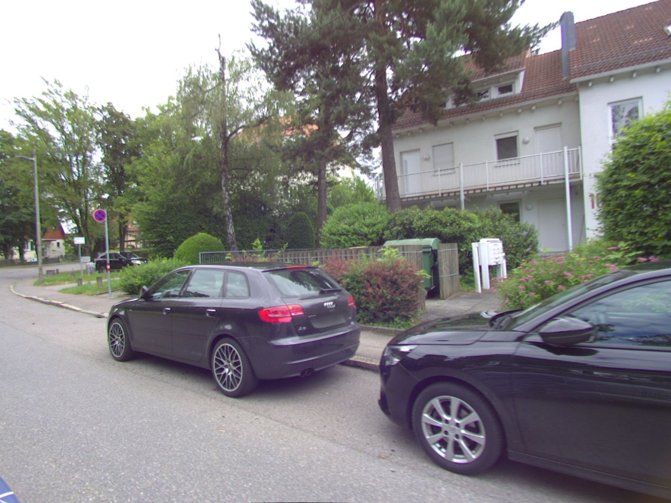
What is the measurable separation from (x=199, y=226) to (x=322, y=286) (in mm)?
16691

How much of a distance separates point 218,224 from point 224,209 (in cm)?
143

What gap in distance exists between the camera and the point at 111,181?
38744mm

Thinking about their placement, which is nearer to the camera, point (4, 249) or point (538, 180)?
point (538, 180)

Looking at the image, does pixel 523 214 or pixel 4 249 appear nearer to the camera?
pixel 523 214

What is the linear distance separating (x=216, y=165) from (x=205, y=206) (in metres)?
2.44

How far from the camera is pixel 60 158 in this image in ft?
111

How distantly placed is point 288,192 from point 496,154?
16362 millimetres

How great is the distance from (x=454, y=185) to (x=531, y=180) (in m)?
3.42

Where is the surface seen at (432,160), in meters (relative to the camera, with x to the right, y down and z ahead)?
(4.39, -4.05, 19.51)

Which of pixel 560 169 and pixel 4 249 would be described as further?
pixel 4 249

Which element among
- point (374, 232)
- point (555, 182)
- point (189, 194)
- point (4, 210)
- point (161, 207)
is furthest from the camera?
point (4, 210)

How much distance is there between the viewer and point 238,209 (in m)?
23.4

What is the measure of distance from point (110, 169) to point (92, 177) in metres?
3.05

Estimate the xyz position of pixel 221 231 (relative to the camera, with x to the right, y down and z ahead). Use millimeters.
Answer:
(-5896, -995, 21236)

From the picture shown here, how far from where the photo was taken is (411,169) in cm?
2013

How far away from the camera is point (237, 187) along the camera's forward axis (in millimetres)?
22795

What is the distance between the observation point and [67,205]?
1373 inches

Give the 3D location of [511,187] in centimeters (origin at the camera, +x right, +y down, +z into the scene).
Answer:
(701, -251, 1744)

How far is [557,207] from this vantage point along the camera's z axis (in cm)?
1740

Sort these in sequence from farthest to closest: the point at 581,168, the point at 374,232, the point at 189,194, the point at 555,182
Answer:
the point at 189,194
the point at 555,182
the point at 581,168
the point at 374,232

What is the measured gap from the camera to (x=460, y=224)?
11419 mm

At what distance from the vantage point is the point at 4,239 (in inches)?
1944
